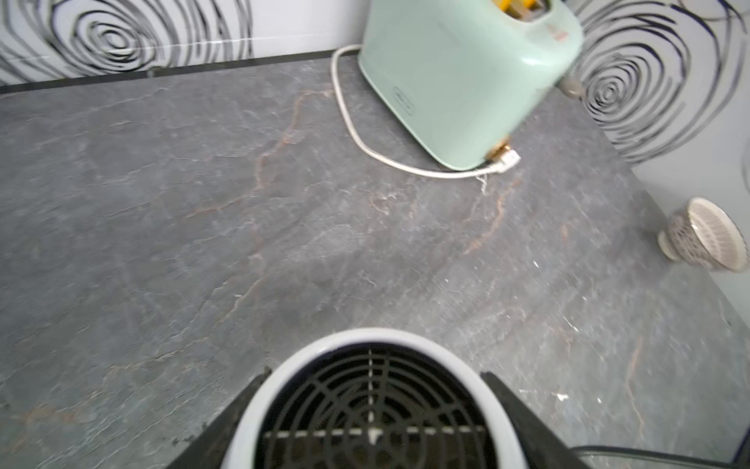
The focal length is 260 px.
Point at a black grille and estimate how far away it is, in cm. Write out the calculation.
Position in the image: (373, 407)
Edges: (271, 406), (476, 406)
Size in the image = 476 - 271 = 205 px
Real size: about 5.4 cm
Depth = focal length * real size / size in the image = 260 * 5.4 / 205 = 6.8 cm
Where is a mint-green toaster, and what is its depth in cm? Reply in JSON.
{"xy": [459, 65], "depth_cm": 26.6}
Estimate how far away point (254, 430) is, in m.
0.060
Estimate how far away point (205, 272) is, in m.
0.252
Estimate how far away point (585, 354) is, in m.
0.336
